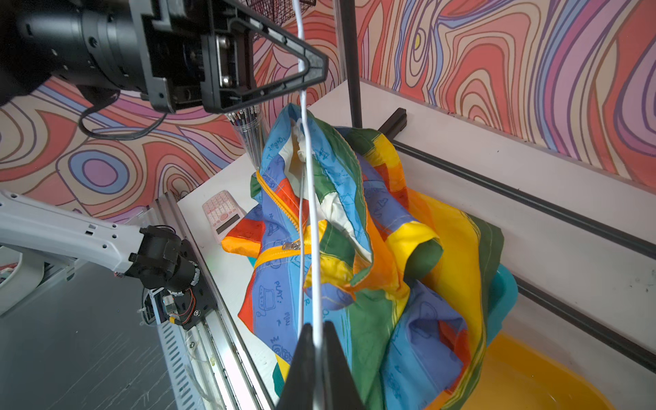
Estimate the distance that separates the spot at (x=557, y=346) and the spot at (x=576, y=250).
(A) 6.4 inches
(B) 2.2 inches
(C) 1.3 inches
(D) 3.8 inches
A
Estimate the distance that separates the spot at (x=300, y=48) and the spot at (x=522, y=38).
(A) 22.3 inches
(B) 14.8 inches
A
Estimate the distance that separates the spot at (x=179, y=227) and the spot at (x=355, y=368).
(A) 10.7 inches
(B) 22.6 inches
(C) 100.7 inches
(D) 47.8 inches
B
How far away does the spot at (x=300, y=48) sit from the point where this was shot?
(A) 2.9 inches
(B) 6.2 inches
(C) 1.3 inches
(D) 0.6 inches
B
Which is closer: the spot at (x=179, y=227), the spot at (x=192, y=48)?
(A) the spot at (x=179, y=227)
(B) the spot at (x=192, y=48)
B
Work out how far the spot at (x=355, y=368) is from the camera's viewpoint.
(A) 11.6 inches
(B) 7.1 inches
B
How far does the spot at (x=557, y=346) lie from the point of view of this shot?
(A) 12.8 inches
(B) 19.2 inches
A
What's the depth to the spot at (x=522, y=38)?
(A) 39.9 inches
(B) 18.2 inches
B
